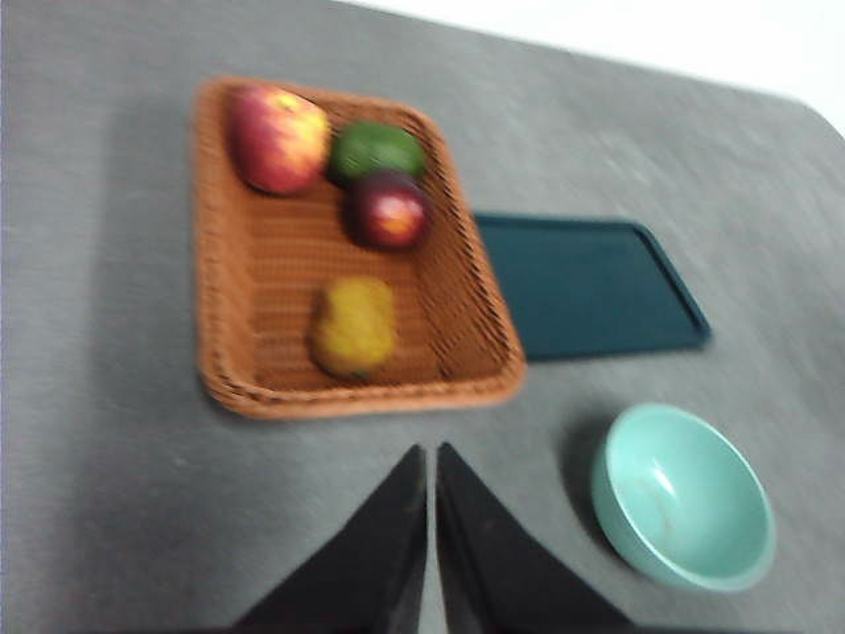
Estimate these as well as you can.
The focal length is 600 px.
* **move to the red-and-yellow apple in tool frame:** left by 0.11 metres, up by 0.04 metres, forward by 0.34 metres
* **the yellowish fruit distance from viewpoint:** 0.37 metres
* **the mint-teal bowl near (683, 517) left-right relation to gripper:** right
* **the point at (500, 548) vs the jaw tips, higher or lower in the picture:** lower
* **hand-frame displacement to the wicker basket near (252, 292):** left by 0.12 metres, down by 0.06 metres, forward by 0.29 metres
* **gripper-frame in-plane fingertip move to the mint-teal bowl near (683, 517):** right by 0.18 metres, down by 0.22 metres
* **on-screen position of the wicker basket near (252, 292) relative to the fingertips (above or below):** above
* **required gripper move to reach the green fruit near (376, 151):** left by 0.04 metres, up by 0.03 metres, forward by 0.38 metres
